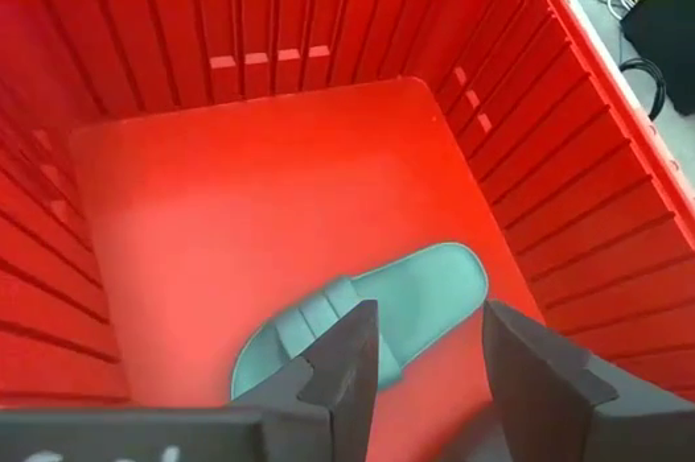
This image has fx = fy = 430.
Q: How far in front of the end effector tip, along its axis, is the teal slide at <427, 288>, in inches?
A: about 10.6 inches
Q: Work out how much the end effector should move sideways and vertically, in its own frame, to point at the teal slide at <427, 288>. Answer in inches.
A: 0.7 inches right and 5.1 inches down
